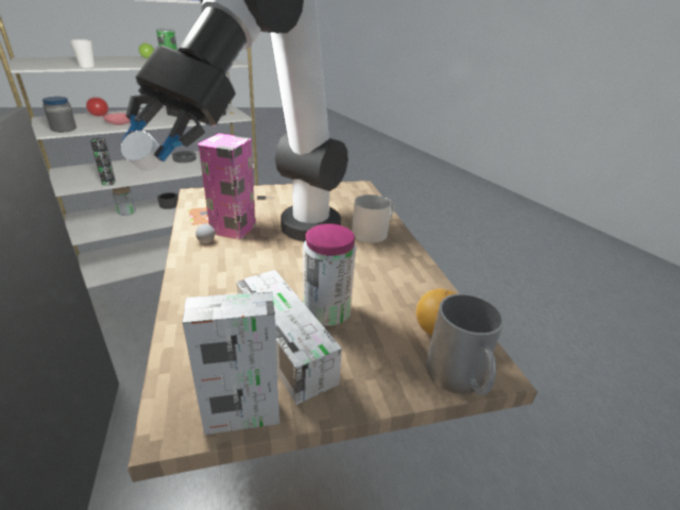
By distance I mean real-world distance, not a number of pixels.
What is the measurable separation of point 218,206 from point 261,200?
0.705 ft

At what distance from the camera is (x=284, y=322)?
56.6 cm

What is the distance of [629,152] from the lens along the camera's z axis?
2351 mm

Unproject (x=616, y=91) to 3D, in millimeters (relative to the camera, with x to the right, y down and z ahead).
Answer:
(1575, -928, 2333)

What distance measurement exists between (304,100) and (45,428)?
87.8 cm

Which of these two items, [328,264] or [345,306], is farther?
[345,306]

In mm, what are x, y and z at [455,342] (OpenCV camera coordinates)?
(148, 112, 526)

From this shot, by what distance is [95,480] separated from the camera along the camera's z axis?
1124 millimetres

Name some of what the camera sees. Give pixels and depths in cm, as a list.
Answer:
- box [233, 359]: 43.7 cm
- cylinder [140, 150]: 52.2 cm
- mug [372, 220]: 87.6 cm

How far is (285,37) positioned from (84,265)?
1.770m

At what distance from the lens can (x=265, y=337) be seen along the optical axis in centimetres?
43.0

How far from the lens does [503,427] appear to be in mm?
1337

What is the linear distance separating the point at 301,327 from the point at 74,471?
86.2 centimetres

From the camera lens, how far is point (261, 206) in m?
1.028

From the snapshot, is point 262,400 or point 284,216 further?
point 284,216

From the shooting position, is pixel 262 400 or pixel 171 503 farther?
pixel 171 503

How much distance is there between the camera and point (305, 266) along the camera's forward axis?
626 millimetres

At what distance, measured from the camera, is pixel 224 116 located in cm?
186.2
